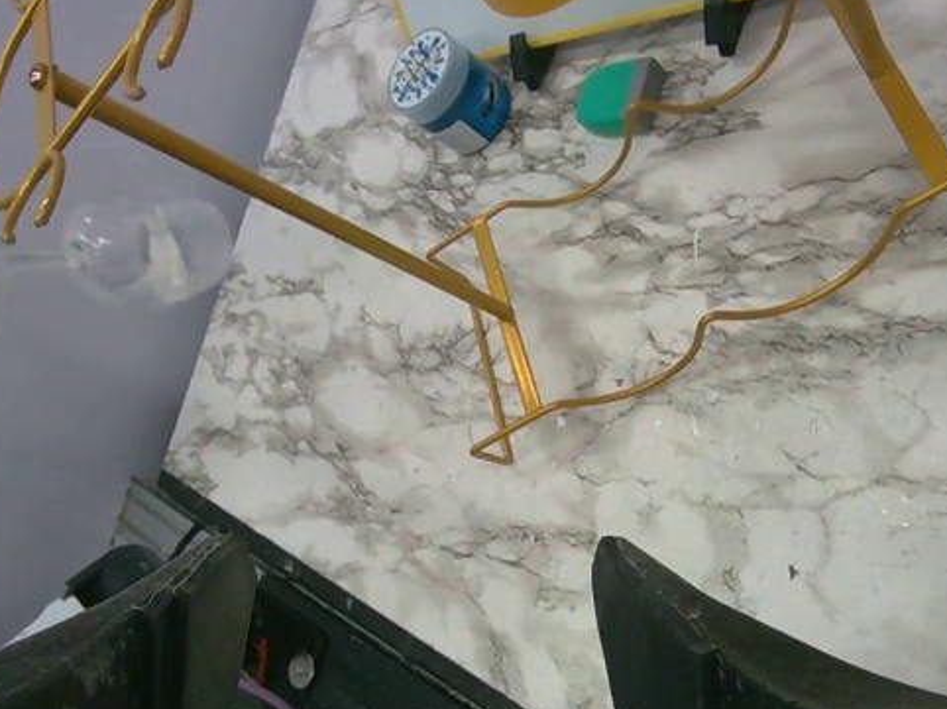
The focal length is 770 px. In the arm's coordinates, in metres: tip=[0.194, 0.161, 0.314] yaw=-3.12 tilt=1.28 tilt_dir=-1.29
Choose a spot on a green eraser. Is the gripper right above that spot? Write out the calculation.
Green eraser: at (619, 85)
Going straight down, the gripper lands at: (853, 637)
Offset right in the picture: about -0.071 m
Offset up in the picture: about 0.351 m
Picture right, in the arm's axes = (cos(yaw), sin(yaw)) = (cos(-3.12), sin(-3.12)) = (-1.000, -0.022)
Picture up, in the arm's axes = (-sin(yaw), cos(yaw)) = (0.022, -1.000)
Move = offset right * picture right + offset up * picture up = -0.071 * (-1.000, -0.022) + 0.351 * (0.022, -1.000) = (0.079, -0.349) m
New position = tip + move = (0.194, 0.161) + (0.079, -0.349) = (0.273, -0.188) m
Distance to move = sqrt(0.079^2 + (-0.349)^2) = 0.358 m
Lined up (within 0.02 m)? 0.358 >= 0.02, so no
